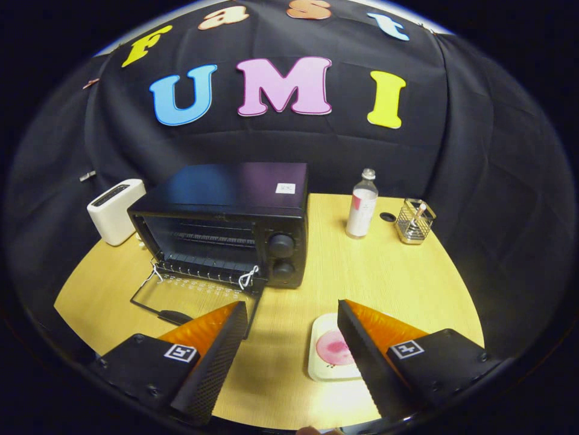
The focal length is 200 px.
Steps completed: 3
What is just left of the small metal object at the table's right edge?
A bottle
What's the straight distance from the white square plate at (322, 369) over to the small dark disc at (387, 216)? Answer in metres.
0.526 meters
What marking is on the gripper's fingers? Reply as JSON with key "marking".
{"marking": "black and white square tags"}
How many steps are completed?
3 steps
What distance separates the small dark disc at (387, 216) from the camera? Answer in metres.
0.579 meters
Depth check: which is nearer the camera, the white square plate at (322, 369) or the wooden table at (410, 284)?
the white square plate
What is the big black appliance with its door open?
A toaster oven
